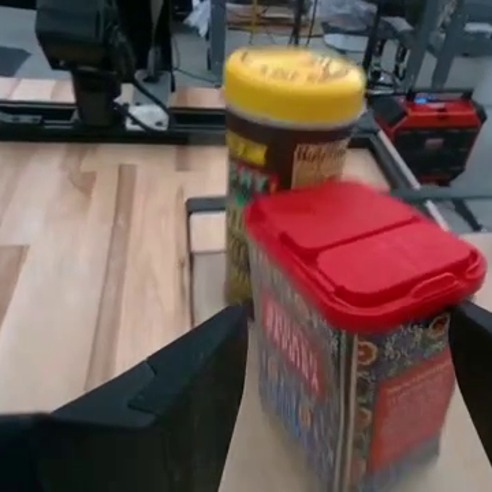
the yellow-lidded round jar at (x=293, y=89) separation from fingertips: 72 millimeters
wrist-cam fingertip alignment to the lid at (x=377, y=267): right 5 millimeters; up 15 millimeters
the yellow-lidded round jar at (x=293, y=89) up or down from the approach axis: up
